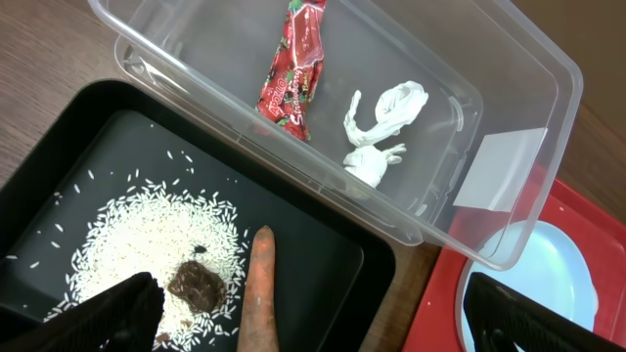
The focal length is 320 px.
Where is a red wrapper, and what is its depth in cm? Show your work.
Location: (288, 91)
Edge pixels: (272, 63), (320, 71)
Apparent size = √((320 - 272)² + (71 - 63)²) = 49 px
True size ≈ 4.2 cm
Depth = focal length · true size / apparent size = 320 · 4.2 / 49 = 27.4 cm
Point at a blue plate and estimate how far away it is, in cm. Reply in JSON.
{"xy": [549, 277], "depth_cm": 36.3}
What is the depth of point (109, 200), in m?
0.241
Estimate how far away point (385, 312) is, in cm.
30.7
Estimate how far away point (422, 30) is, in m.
0.301
